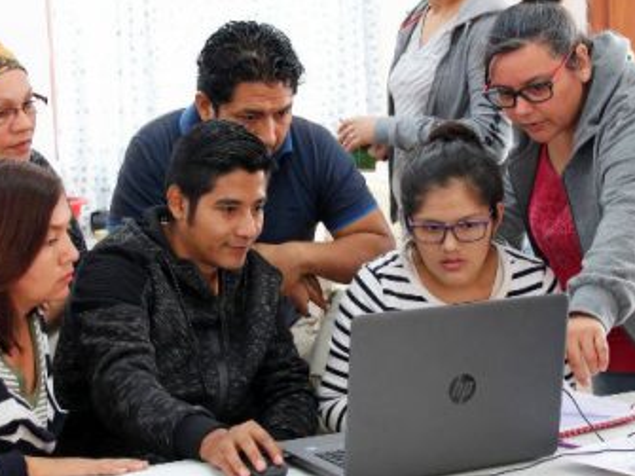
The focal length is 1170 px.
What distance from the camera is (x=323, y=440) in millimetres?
1654

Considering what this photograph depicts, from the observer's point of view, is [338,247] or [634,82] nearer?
[634,82]

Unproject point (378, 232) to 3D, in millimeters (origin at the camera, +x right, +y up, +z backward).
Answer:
(118, 11, -2280)

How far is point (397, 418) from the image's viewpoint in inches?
57.1

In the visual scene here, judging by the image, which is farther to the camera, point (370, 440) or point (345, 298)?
point (345, 298)

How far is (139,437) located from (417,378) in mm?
477

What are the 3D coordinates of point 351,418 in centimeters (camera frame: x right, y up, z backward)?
(4, -22, -142)

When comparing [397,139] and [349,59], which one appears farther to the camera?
[349,59]

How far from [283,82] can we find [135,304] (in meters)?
0.50

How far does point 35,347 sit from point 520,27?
909mm

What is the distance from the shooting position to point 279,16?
518cm

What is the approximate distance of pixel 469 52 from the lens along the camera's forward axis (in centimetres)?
246

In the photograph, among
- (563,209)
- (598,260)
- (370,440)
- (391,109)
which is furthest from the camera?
(391,109)

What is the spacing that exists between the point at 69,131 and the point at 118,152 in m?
0.23

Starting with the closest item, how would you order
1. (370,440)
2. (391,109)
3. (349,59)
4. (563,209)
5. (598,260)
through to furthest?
(370,440) → (598,260) → (563,209) → (391,109) → (349,59)

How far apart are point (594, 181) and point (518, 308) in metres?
0.50

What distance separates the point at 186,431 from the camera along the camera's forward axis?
1.61m

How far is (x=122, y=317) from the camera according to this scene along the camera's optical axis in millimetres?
1803

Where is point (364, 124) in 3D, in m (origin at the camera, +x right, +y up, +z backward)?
(0.10, 0.24, -2.50)

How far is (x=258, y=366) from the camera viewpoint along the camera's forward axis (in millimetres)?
1940

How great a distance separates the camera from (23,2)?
4750mm

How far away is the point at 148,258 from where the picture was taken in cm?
187

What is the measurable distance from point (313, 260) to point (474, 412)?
2.33 ft
